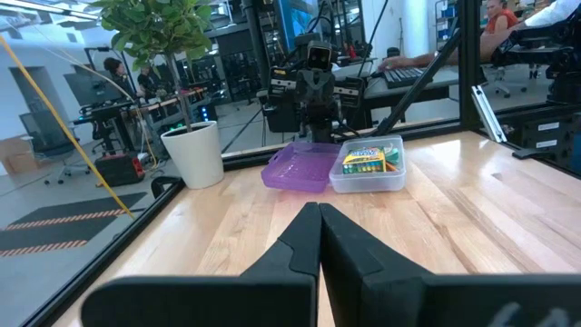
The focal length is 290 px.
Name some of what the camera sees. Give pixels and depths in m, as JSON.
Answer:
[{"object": "tray", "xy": [300, 168], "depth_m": 0.653}, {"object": "crayon box", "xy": [369, 163], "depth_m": 0.525}]

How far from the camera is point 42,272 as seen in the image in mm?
2244

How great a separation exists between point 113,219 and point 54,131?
2.993 metres

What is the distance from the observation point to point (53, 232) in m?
2.931

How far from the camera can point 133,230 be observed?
1.780 feet

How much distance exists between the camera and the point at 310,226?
85 millimetres

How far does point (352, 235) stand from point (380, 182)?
44.6cm

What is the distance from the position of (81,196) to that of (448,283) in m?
4.694

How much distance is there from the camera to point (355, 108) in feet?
2.085

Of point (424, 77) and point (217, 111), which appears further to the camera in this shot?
point (217, 111)

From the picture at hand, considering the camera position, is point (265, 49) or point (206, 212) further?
point (265, 49)

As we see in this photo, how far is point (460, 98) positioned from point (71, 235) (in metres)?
3.348

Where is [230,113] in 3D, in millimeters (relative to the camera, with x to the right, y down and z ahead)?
(-1057, -882, 4953)

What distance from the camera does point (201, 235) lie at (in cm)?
50.0

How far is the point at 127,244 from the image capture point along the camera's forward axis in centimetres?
51.5

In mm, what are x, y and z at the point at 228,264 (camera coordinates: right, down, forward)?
(-90, 137, 408)

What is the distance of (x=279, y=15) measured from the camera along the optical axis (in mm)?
1065
